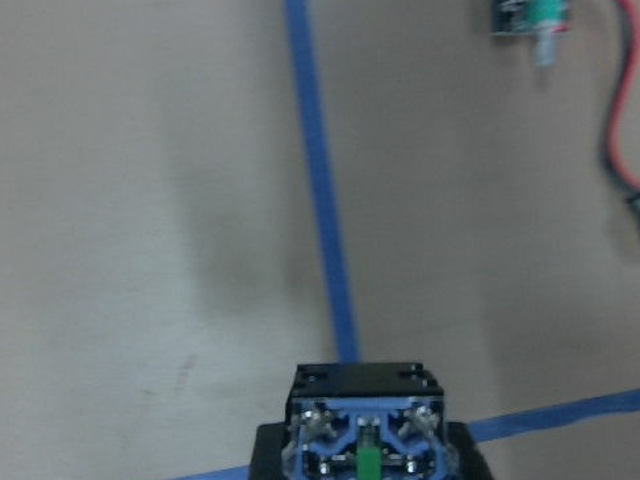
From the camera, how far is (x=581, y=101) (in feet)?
0.88

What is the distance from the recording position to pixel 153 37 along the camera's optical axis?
25.0 cm

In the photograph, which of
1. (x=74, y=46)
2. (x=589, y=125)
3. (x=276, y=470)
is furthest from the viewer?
(x=589, y=125)

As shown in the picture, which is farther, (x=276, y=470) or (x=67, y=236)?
(x=67, y=236)

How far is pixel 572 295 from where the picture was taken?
27.2 cm

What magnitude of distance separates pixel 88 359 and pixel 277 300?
82 mm

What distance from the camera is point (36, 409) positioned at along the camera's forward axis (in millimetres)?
252

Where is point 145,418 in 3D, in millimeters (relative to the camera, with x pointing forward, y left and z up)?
(257, 74, -76)

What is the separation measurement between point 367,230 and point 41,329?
0.14m

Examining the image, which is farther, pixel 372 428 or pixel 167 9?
pixel 167 9

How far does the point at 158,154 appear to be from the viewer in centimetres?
25.3

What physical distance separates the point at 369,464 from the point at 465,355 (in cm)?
15.4

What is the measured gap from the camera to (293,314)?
26.1 cm

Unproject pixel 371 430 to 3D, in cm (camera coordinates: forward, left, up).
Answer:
(13.2, -1.1, -4.1)

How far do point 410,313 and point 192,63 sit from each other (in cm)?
14.0

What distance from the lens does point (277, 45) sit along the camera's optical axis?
25.5 centimetres

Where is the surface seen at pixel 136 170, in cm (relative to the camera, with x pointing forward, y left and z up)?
(25.2, 7.6, 2.9)

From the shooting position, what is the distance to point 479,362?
0.27 m

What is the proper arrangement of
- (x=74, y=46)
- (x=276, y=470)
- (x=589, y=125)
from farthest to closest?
(x=589, y=125), (x=74, y=46), (x=276, y=470)

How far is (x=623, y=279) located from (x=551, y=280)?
33 millimetres

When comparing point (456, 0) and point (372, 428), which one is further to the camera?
point (456, 0)

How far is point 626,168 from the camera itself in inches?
10.64

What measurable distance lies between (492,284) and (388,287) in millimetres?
46
